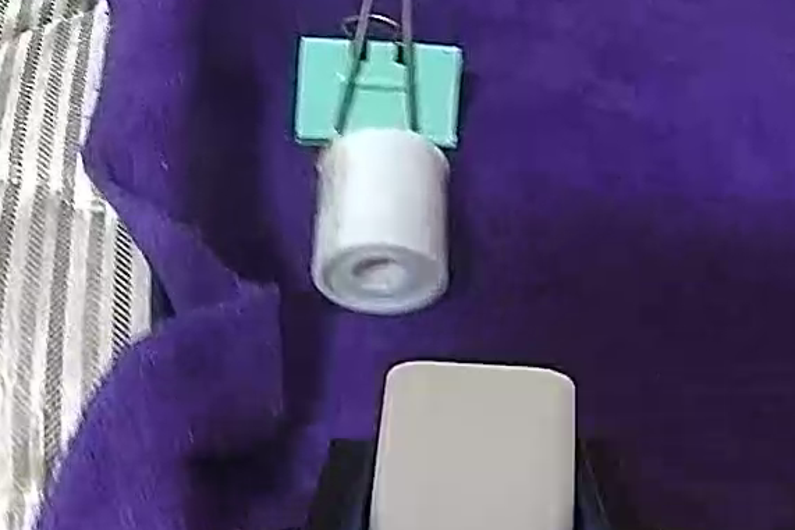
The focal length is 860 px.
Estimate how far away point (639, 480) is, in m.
0.181
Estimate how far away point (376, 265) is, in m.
0.178
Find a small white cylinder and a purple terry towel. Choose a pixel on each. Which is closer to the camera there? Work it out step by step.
Small white cylinder: pixel (379, 188), depth: about 18.0 cm
Purple terry towel: pixel (710, 206), depth: about 23.2 cm
Compare the depths: 18.0 < 23.2
Closer: small white cylinder
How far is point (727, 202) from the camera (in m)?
0.234
